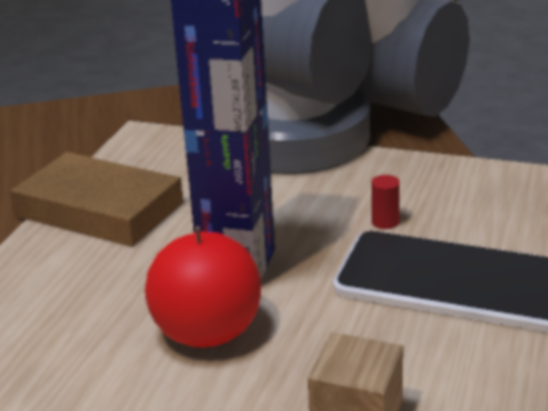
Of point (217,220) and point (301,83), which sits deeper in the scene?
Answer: Point (301,83)
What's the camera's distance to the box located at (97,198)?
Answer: 70.7 cm
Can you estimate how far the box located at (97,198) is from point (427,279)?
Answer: 23.6 cm
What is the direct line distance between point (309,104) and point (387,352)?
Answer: 29.2 cm
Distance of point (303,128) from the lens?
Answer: 76.0 cm
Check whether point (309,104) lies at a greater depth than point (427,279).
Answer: Yes
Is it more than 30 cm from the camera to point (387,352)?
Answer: Yes
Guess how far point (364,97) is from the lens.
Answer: 80.2 cm
